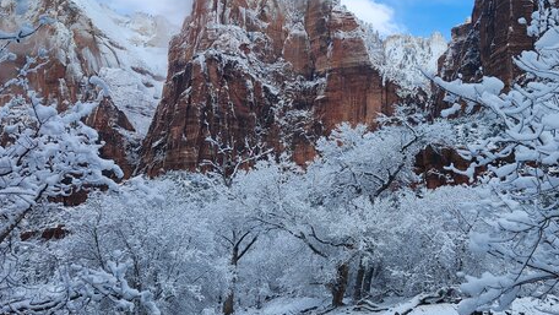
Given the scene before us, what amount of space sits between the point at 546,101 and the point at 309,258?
67.5ft

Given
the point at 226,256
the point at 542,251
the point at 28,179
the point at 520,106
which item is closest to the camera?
the point at 520,106

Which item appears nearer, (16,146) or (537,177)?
(537,177)

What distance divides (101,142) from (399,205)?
20668 millimetres

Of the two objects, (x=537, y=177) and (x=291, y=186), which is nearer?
(x=537, y=177)

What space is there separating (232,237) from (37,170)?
2541cm

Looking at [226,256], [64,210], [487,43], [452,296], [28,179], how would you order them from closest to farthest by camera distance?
[28,179] < [64,210] < [452,296] < [226,256] < [487,43]

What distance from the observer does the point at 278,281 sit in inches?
1103

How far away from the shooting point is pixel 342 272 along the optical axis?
2063cm

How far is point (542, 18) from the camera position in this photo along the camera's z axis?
4141 millimetres

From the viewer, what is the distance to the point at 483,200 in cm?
417

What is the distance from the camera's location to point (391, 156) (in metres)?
23.3

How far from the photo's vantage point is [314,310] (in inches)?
833

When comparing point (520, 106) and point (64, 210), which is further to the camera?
point (64, 210)

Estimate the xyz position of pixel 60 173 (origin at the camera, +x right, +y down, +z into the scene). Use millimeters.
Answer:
(-1759, 127, 4628)

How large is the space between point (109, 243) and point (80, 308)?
1945 centimetres

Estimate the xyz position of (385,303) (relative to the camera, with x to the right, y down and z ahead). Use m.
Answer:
(3.99, 5.45, 19.82)

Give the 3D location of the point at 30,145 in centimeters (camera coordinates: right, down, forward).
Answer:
(-213, -11, 493)

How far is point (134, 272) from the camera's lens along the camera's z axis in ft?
71.2

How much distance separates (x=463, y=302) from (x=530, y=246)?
0.88 meters

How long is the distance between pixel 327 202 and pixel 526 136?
70.1 feet

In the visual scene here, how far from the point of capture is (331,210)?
2272cm

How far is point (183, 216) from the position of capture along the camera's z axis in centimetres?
2510
